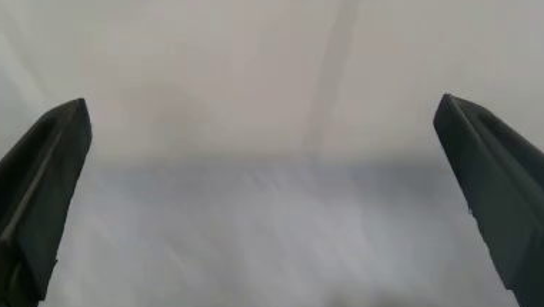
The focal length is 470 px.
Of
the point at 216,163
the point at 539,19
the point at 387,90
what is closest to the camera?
the point at 539,19

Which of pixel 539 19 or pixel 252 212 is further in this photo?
pixel 252 212

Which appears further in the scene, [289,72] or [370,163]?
[370,163]

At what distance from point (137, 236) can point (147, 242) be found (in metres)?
0.022

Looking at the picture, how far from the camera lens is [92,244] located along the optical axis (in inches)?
33.10

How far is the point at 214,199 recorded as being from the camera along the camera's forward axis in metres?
0.902

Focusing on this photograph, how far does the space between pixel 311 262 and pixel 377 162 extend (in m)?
0.249

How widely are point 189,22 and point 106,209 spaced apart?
0.492 meters

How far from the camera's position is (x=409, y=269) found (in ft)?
2.910

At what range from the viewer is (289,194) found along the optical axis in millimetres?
921

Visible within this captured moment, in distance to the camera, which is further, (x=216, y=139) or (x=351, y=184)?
(x=351, y=184)

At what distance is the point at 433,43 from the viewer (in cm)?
58.3

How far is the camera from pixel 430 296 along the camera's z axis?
2.849 feet

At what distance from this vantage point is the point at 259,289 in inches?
33.25

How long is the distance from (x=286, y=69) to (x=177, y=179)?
1.318ft

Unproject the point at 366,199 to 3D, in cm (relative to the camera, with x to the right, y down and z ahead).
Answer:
(18.2, 8.8, 93.4)

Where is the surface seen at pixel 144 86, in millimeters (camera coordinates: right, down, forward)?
(-173, -92, 618)

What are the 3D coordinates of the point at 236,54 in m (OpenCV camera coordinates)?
(-0.045, -0.123, 0.570)

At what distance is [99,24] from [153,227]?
1.512 feet

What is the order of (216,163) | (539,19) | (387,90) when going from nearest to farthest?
(539,19)
(387,90)
(216,163)

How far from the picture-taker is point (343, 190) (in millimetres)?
936

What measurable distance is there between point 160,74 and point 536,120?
0.600 m

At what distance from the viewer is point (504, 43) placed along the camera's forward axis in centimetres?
59.5
